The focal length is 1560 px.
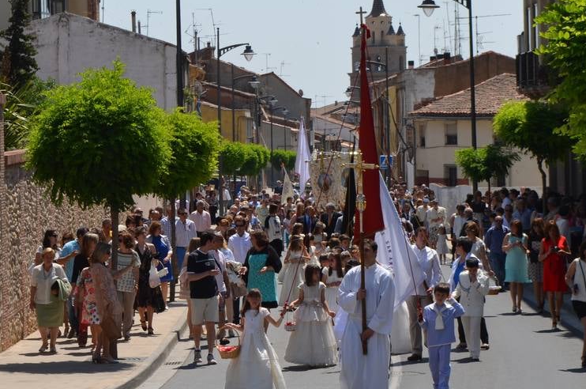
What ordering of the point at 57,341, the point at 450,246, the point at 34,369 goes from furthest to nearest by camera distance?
the point at 450,246
the point at 57,341
the point at 34,369

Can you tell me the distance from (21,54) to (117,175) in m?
30.6

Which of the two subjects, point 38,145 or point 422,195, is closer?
point 38,145

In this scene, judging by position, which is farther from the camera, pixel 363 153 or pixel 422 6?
pixel 422 6

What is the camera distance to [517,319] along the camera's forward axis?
86.6ft

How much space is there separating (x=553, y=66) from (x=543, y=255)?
637 inches

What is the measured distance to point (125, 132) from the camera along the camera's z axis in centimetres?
2172

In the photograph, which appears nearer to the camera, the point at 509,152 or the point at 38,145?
the point at 38,145

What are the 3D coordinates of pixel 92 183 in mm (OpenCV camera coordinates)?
(-2786, -148, 21702)

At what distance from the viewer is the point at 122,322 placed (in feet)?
75.0

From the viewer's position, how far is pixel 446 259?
37.8 m

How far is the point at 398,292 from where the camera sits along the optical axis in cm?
1592

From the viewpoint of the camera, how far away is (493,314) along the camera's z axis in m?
27.6

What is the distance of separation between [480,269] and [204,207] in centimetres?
1417

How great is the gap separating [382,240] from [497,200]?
955 inches

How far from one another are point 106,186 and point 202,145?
12.6 meters

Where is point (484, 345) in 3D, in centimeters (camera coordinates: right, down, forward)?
(263, 206, 2154)

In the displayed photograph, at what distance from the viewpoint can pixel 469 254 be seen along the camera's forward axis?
69.8 feet

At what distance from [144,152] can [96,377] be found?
4.23m

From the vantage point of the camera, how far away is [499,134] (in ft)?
140

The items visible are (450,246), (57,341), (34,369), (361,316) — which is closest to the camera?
(361,316)

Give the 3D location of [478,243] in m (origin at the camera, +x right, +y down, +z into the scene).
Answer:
(2.75, 0.72, 23.16)

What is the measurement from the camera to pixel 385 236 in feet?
53.4
